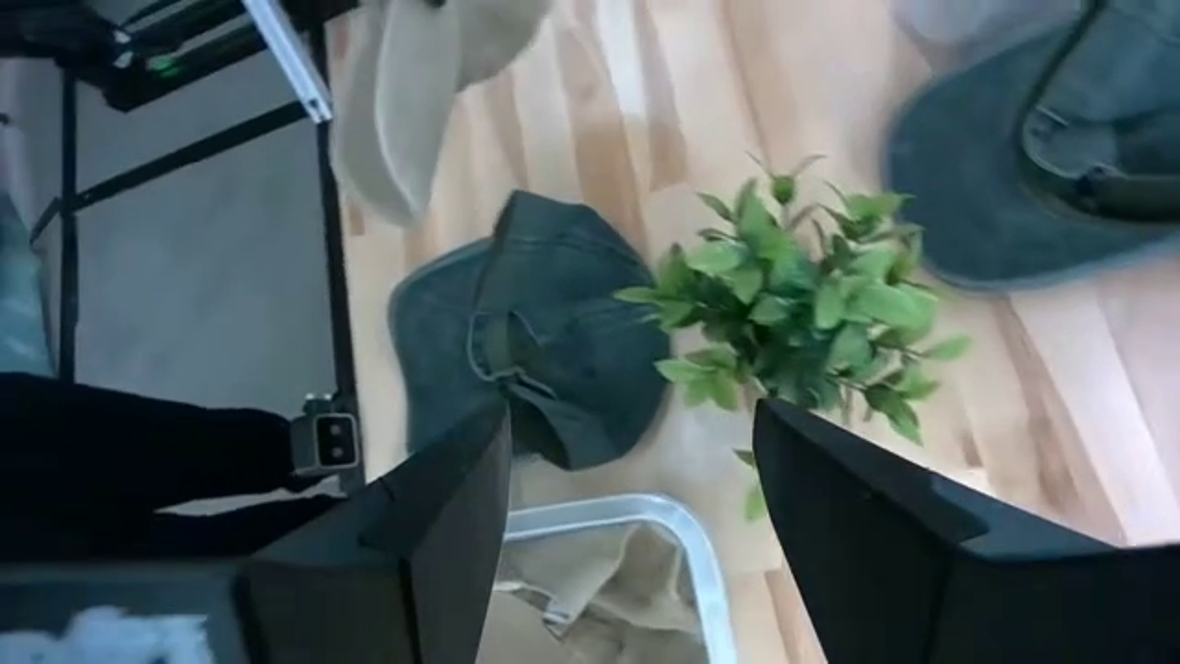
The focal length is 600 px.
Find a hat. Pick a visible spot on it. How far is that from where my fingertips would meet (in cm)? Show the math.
Where the fingertips would meet: pixel (645, 431), depth ≈ 10.9 cm
Hat: pixel (519, 334), depth ≈ 46.1 cm
Forward = object depth − fingertip depth = 46.1 − 10.9 = 35.2 cm
Right of the fingertips ≈ -6.3 cm
Down from the fingertips ≈ -1.5 cm
Straight-line distance = √(forward² + right² + down²) = √(35.2² + (-6.3)² + (-1.5)²) = 35.8 cm
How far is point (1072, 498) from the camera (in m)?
0.353
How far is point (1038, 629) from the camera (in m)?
0.048
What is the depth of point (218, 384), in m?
1.545
